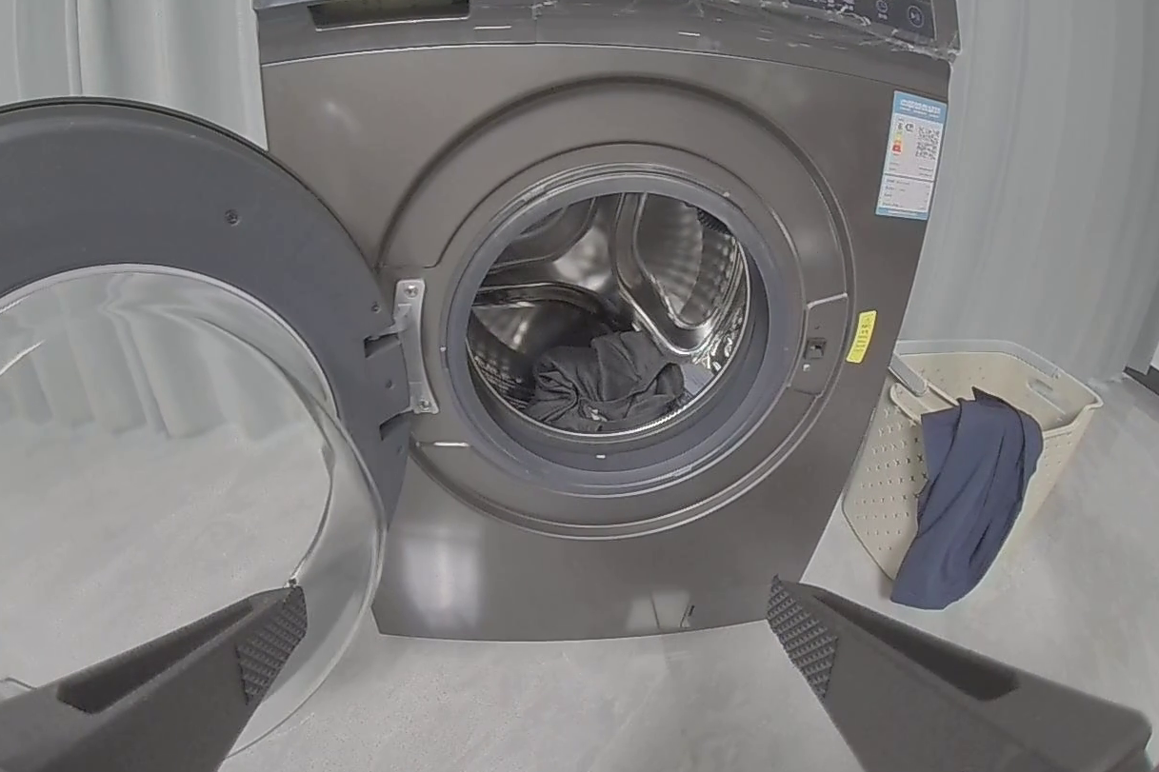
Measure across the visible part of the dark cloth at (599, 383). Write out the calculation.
Actual span ≈ 21.1 cm
Edges: (532, 396), (680, 368)
Apparent span = √((680 - 532)² + (396 - 368)²) = 151 px
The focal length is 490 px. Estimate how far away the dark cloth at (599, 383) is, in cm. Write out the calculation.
Depth = focal length × actual span / apparent span = 490 × 21.1 / 151 = 68.5 cm
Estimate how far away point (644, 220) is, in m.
0.671
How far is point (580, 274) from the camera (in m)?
0.708
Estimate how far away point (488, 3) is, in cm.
30.8
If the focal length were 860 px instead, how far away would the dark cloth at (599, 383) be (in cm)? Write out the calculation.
Depth = focal length × actual span / apparent span = 860 × 21.1 / 151 = 120.2 cm
